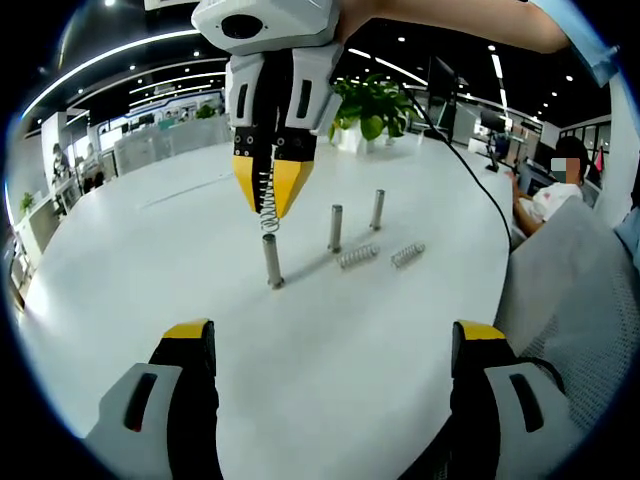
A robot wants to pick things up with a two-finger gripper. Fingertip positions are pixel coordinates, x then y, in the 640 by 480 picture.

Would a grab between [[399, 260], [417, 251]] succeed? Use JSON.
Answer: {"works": false, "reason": "too_narrow"}

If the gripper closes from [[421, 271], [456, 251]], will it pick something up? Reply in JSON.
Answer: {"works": false, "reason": "misses"}

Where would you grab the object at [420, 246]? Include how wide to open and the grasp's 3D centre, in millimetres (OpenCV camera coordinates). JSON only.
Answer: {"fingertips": [[387, 265], [425, 247]], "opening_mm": 72, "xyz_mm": [98, 27, 246]}

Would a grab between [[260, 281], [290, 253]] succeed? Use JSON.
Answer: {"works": true}

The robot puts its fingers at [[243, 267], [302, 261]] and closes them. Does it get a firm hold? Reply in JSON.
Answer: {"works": true}

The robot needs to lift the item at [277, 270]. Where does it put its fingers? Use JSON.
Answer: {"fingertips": [[251, 270], [294, 259]]}

